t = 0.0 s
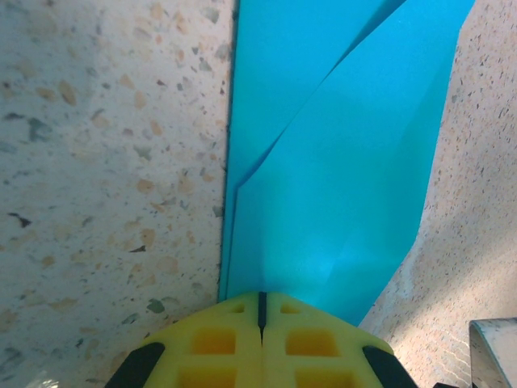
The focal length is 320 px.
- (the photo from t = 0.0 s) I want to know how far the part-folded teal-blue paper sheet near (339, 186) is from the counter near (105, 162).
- 6.7 cm
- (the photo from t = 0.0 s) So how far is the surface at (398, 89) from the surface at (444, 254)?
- 12.9 cm
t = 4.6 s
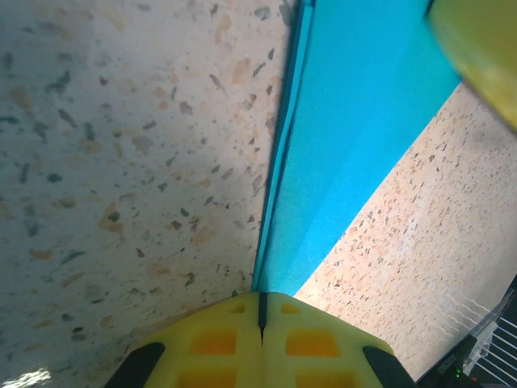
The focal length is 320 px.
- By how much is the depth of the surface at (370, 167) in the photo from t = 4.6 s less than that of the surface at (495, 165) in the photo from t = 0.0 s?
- 8.8 cm
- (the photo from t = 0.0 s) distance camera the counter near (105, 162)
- 5.7 cm
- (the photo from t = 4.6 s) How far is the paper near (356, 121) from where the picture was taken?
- 8.8 cm
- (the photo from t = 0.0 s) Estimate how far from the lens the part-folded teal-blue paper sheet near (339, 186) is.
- 9.8 cm
